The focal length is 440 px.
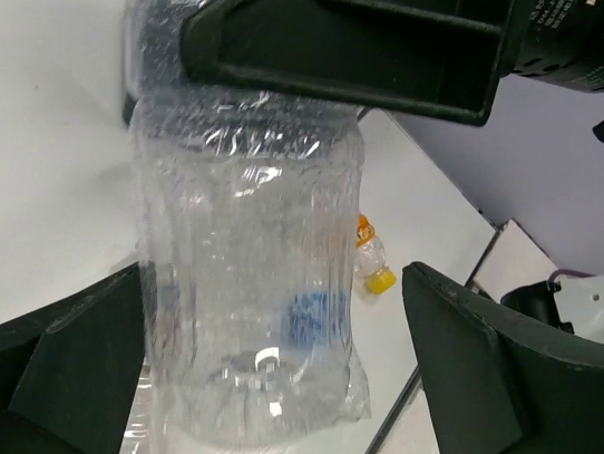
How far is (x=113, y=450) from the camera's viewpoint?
114 mm

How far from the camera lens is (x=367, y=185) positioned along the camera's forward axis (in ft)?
2.04

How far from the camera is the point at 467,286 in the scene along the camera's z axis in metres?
0.63

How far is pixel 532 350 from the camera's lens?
0.234ft

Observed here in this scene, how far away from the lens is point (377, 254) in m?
0.51

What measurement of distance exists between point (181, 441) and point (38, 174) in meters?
0.27

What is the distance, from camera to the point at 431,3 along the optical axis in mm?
118

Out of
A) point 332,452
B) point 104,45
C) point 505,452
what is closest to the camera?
point 505,452

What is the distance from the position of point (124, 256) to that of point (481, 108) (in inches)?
14.49

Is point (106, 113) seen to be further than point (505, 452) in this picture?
Yes

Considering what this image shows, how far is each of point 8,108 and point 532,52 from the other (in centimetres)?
46.1

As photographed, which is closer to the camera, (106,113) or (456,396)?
(456,396)

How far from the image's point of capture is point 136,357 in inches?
5.09

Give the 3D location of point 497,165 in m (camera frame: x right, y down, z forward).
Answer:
(0.323, -0.101, 0.718)

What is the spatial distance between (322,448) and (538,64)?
37.2cm

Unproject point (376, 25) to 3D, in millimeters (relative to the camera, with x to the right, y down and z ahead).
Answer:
(19, -53, 113)

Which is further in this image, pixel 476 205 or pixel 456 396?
pixel 476 205

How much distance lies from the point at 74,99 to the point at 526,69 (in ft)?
1.47

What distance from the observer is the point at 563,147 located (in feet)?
2.12

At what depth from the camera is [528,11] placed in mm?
114

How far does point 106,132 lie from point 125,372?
40.4 cm

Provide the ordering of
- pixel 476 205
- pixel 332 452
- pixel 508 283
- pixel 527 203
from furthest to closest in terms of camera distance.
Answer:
pixel 476 205, pixel 527 203, pixel 508 283, pixel 332 452

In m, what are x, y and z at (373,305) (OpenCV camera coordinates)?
(0.086, 0.094, 0.526)
